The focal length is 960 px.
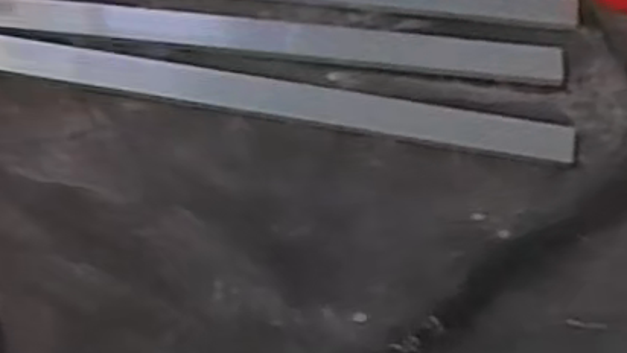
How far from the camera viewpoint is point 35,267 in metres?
1.61

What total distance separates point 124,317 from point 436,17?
2.724ft

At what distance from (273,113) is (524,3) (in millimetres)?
555

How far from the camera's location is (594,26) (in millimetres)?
1873

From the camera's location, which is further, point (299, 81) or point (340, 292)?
point (299, 81)

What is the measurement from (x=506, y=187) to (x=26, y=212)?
0.84 meters

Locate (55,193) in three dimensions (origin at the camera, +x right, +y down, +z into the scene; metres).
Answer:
(-0.450, 0.030, 1.693)

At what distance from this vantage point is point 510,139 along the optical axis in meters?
1.75

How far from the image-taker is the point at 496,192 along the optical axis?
1694 millimetres

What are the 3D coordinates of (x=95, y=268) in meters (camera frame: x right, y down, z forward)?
(-0.366, 0.154, 1.627)

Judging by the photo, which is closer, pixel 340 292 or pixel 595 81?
pixel 340 292

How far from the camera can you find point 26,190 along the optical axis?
5.542 feet

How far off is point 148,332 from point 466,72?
0.77 m

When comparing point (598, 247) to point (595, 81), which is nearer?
point (598, 247)

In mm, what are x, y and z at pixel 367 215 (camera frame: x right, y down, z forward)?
(94, 68, 1678)

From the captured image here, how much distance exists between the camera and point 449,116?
178.1cm

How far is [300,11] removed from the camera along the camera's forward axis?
1.86m

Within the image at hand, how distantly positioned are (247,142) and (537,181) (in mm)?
526

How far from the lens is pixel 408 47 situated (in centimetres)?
184.6

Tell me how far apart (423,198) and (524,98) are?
29.2 centimetres

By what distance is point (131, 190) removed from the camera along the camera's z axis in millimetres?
1703
